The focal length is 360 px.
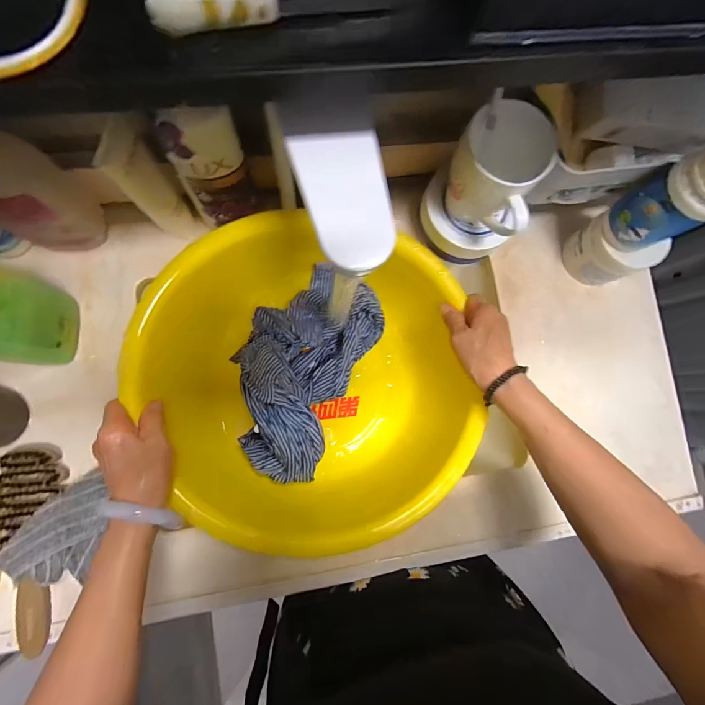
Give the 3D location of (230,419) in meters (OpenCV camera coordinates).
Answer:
(-0.158, 0.086, 0.462)

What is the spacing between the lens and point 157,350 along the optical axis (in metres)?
0.382

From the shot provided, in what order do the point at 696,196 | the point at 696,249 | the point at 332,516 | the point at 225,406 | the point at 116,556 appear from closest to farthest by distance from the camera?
the point at 116,556 < the point at 696,196 < the point at 332,516 < the point at 225,406 < the point at 696,249

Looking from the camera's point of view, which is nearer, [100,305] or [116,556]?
[116,556]

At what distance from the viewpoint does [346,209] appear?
203 millimetres

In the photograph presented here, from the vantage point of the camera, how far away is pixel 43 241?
1.309 ft

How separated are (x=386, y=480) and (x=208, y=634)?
3.438 feet

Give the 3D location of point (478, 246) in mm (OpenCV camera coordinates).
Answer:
(146, -123, 416)

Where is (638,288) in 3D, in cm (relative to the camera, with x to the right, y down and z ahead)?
(38.2, -8.6, 47.7)

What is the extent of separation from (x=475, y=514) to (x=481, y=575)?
86 millimetres

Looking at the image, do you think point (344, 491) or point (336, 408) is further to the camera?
point (336, 408)

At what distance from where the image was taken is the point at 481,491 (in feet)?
1.468

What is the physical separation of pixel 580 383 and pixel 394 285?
276 mm

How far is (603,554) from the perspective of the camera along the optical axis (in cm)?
29.0

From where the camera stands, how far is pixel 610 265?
0.423 metres

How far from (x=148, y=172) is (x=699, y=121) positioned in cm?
54.6

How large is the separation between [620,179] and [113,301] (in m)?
0.575

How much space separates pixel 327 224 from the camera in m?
0.205

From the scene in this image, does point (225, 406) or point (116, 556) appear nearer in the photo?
point (116, 556)

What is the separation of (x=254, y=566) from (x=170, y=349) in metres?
0.269

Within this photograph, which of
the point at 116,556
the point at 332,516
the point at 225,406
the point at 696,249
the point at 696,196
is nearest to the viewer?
the point at 116,556

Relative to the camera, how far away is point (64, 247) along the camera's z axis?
41.5cm

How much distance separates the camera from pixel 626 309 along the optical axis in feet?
1.532
